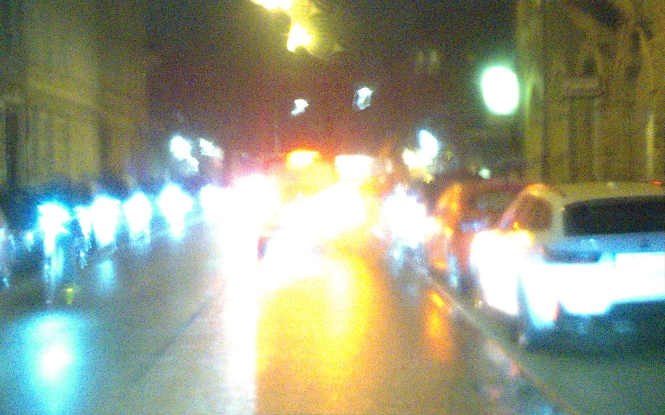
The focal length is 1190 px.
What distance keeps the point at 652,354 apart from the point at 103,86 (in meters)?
42.4

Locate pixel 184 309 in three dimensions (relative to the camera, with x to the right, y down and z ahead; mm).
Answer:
(-1739, 1264, 14185)

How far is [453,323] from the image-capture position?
12971 millimetres

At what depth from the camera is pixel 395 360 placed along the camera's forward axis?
34.2 ft

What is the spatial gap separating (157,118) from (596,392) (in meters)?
56.2

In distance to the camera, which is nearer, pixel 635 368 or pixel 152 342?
pixel 635 368

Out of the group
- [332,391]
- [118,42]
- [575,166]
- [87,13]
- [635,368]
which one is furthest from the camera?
[118,42]

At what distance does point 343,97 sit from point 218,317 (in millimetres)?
63915

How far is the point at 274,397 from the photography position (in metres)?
8.45

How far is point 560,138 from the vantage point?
28529 mm

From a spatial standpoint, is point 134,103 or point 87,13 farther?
point 134,103

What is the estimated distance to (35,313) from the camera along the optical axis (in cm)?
1454

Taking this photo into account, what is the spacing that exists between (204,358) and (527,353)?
288 cm

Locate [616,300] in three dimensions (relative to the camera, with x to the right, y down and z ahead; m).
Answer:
(2.39, 0.81, 9.91)

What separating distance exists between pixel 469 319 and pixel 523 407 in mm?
4653

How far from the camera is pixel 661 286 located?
9985 millimetres

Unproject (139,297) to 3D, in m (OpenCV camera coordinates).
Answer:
(-2.52, 1.24, 15.65)

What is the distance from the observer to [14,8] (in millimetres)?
35616

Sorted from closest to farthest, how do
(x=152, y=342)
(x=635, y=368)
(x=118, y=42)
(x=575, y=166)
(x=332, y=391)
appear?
(x=332, y=391) → (x=635, y=368) → (x=152, y=342) → (x=575, y=166) → (x=118, y=42)

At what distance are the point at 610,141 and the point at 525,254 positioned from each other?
14.5m

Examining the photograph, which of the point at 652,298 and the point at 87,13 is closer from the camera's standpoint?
the point at 652,298

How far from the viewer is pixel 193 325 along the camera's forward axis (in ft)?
43.4

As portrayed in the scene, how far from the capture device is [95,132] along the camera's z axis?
48.2 m
